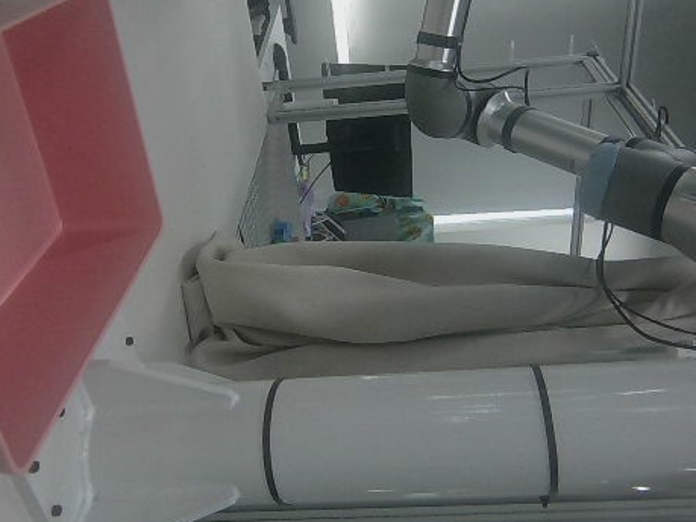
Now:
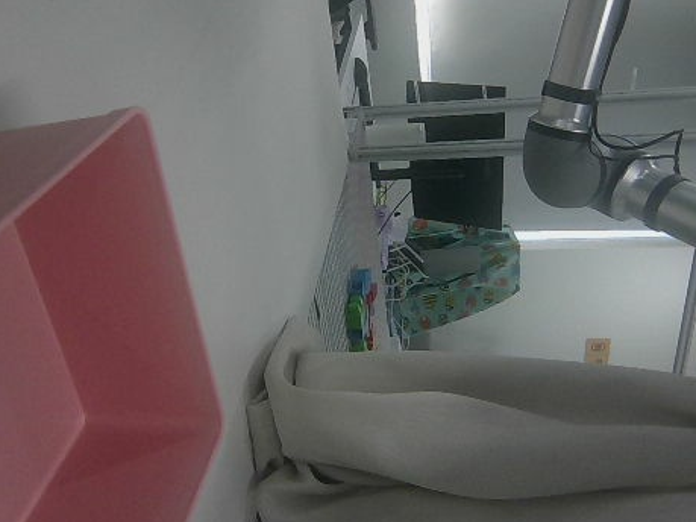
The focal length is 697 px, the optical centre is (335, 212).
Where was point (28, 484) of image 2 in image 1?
[27, 252]
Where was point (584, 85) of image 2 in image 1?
[448, 33]
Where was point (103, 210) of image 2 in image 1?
[76, 56]
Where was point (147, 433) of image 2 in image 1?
[109, 232]
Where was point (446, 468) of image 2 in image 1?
[342, 319]
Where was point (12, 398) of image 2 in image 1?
[16, 188]
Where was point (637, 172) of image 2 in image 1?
[495, 104]
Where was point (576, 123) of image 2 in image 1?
[444, 64]
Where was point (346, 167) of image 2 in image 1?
[265, 128]
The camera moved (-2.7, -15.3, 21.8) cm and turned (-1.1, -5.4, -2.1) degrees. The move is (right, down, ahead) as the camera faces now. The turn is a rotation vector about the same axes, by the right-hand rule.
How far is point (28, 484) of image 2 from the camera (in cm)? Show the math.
In image 1: (27, 252)
Lens distortion: small
Without the rotation = (27, 252) rotated by (1.1, 5.4, 2.1) degrees = (102, 228)
Shift in y = 228 - 484 = -256 px
Pixels from centre = 228 - 212 = 16 px
Depth = (focal length × move down - pixels from centre × move ahead) / shift = (697 × (-15.3) - 16 × 21.8) / (-256) = (-10664.1 - 348.8) / (-256) = -11012.9 / (-256) = 43.0 cm
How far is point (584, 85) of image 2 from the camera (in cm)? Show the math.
In image 1: (448, 33)
Lens distortion: small
Without the rotation = (448, 33) rotated by (1.1, 5.4, 2.1) degrees = (524, 20)
Shift in y = 20 - 85 = -65 px
Pixels from centre = 20 - 212 = -192 px
Depth = (focal length × move down - pixels from centre × move ahead) / shift = (697 × (-15.3) - (-192) × 21.8) / (-65) = (-10664.1 - (-4185.6)) / (-65) = -6478.5 / (-65) = 99.7 cm
